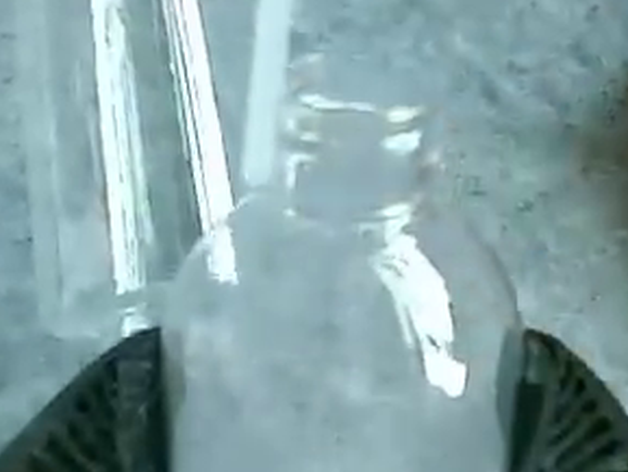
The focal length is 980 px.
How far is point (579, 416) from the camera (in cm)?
11.0
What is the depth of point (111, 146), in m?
0.182
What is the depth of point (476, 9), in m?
0.208
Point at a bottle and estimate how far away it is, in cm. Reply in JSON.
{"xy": [122, 129], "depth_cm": 18.4}
